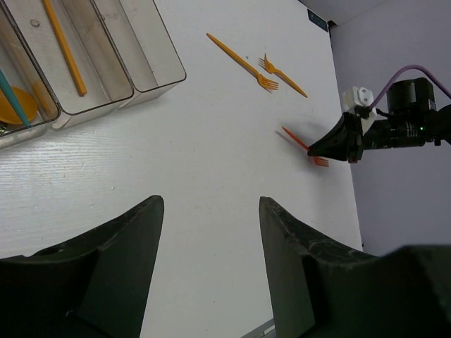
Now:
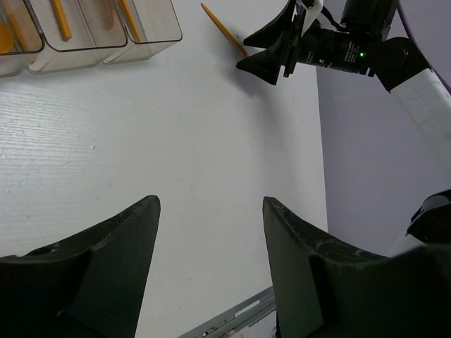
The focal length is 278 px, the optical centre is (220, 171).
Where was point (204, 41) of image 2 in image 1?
[213, 69]
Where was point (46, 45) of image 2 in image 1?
[62, 112]
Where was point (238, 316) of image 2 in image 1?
[267, 333]
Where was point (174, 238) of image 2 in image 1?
[195, 263]
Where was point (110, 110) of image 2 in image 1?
[126, 151]
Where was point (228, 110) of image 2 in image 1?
[242, 132]
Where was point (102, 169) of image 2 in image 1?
[122, 207]
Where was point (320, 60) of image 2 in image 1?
moved
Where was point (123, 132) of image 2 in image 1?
[140, 169]
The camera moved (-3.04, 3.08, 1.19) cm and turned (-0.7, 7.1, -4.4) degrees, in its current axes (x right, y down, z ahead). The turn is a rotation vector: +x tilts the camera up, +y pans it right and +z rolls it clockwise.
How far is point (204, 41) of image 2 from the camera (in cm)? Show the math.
In image 1: (213, 69)
Lens distortion: small
Without the rotation = (213, 69) rotated by (0.7, -7.1, 4.4) degrees = (186, 63)
Shift in y = 63 − 41 = 22 px
Pixels from centre = 63 − 171 = -108 px
Depth = (focal length × move down − pixels from centre × move ahead) / shift = (278 × 3.08 − (-108) × 1.19) / 22 = (856.24 − (-128.52)) / 22 = 984.76 / 22 = 44.8 cm
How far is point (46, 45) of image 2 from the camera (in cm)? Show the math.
In image 1: (62, 112)
Lens distortion: small
Without the rotation = (62, 112) rotated by (0.7, -7.1, 4.4) degrees = (18, 89)
Shift in y = 89 − 45 = 44 px
Pixels from centre = 89 − 171 = -82 px
Depth = (focal length × move down − pixels from centre × move ahead) / shift = (278 × 3.08 − (-82) × 1.19) / 44 = (856.24 − (-97.58)) / 44 = 953.82 / 44 = 21.7 cm
